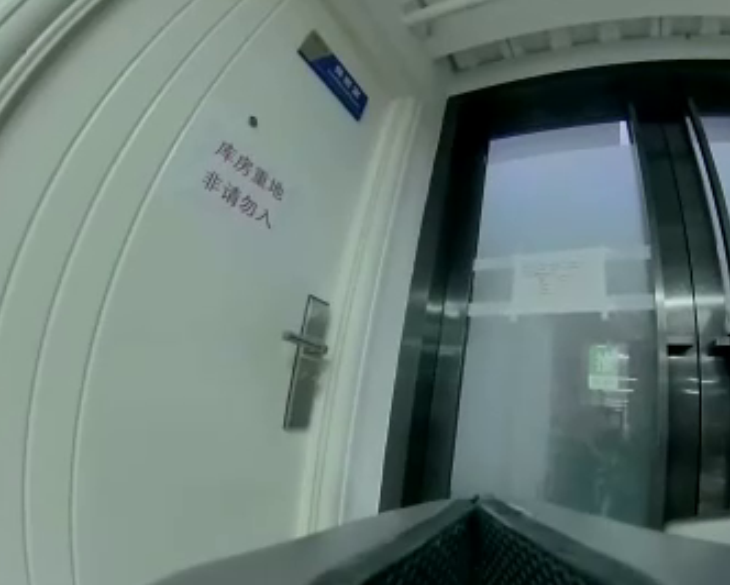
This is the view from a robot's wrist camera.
How far is point 262,533 from where the picture was taken? 67.5 cm
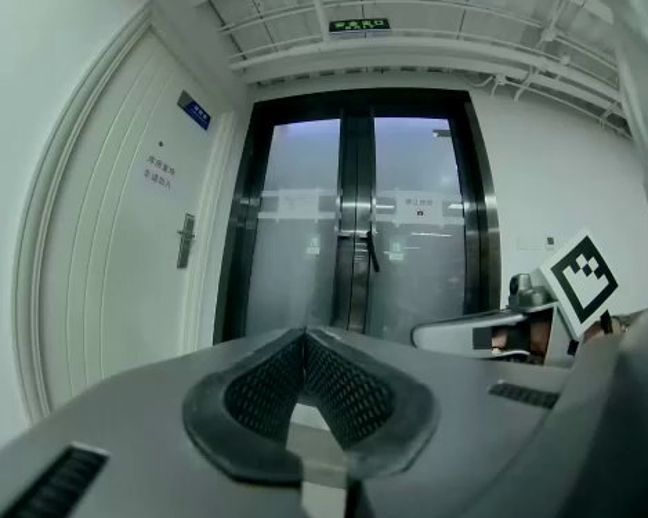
How far is point 408,228 from where the picture was taken? 136.5 cm
